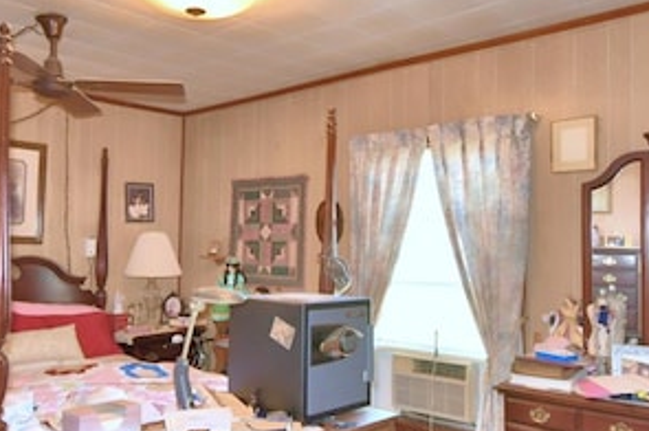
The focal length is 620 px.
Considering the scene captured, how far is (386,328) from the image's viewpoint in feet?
13.4

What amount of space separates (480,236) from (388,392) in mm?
1241

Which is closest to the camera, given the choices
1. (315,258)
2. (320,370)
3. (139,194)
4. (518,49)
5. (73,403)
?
(320,370)

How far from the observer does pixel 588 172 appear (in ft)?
10.5

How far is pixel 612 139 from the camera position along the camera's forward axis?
313cm

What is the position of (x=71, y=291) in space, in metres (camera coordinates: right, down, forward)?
(-1.89, 0.57, 4.57)

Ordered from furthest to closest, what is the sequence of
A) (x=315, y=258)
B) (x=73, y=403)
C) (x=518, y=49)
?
(x=315, y=258), (x=518, y=49), (x=73, y=403)

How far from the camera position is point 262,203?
4761mm

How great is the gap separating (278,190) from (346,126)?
0.76m

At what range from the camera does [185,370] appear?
82.0 inches

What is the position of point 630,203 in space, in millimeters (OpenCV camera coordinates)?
(1450, -55, 3026)

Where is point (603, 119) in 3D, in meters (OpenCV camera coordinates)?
(1.38, -0.47, 3.16)

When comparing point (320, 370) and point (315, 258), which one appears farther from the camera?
point (315, 258)

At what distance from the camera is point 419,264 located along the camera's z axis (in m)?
3.98

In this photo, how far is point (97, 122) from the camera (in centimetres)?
486

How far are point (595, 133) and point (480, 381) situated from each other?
149cm

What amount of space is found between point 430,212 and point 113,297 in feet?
8.49

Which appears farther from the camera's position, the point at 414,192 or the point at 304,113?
the point at 304,113

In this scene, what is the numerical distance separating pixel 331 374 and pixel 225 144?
3.32 m

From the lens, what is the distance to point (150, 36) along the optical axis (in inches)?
137

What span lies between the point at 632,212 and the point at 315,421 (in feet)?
6.20

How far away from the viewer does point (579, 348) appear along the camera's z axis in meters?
3.05

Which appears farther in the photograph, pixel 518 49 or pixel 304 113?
pixel 304 113
